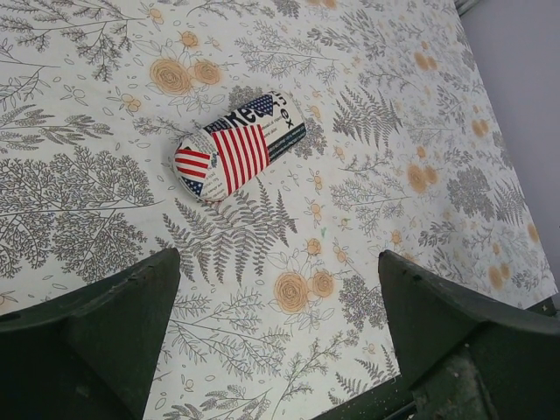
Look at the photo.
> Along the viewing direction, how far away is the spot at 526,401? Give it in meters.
About 0.063 meters.
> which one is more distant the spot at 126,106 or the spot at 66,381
The spot at 126,106 sits farther back.
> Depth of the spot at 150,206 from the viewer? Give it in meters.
0.281 meters.
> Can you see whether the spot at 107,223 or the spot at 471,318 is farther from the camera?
the spot at 107,223
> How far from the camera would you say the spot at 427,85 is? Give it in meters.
Roughly 0.614 meters from the viewpoint.
